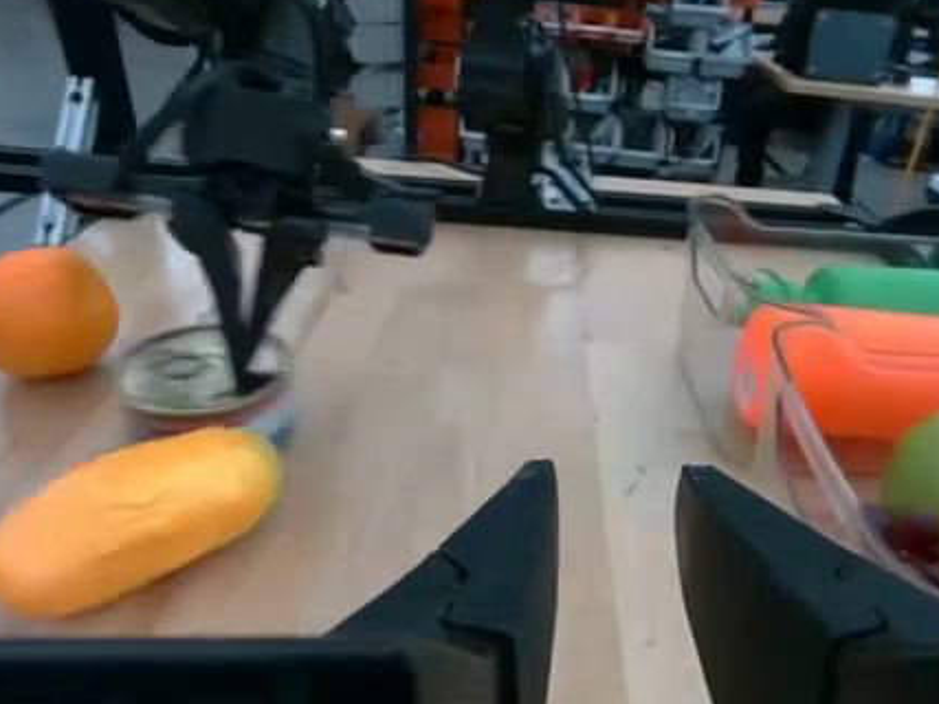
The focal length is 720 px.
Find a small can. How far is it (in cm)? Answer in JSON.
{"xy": [181, 397], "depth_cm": 35.7}
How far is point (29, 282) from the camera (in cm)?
37.8
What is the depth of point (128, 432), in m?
0.38
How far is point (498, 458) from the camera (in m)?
0.39
